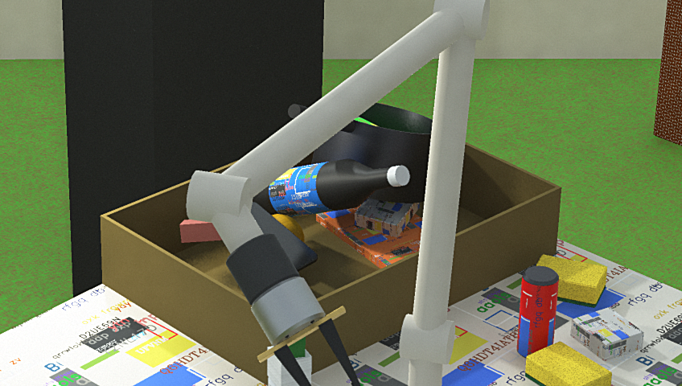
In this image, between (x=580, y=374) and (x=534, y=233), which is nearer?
(x=580, y=374)

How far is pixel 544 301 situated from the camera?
3.113 meters

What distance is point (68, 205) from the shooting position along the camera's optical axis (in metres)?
5.329

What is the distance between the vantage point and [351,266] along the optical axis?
3.385 m

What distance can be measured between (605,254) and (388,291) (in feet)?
6.860

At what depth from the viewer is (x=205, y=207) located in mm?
2538

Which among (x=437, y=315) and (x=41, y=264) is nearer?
(x=437, y=315)

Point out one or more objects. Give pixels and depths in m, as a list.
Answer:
- can (537, 310): 3.119 m
- bottle (327, 187): 3.268 m

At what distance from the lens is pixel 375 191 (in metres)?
3.387

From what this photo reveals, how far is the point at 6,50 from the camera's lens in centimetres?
605.8

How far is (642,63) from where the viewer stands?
242.30 inches

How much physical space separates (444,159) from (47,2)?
3.322 meters

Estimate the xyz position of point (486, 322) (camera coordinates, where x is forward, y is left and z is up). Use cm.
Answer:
(325.5, -21.9, -19.4)

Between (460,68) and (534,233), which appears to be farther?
(534,233)

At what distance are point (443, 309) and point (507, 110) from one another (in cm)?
299.9

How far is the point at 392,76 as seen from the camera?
2716 millimetres

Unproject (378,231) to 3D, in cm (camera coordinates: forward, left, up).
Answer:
(345.4, -6.0, -6.1)

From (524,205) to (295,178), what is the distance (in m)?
0.356
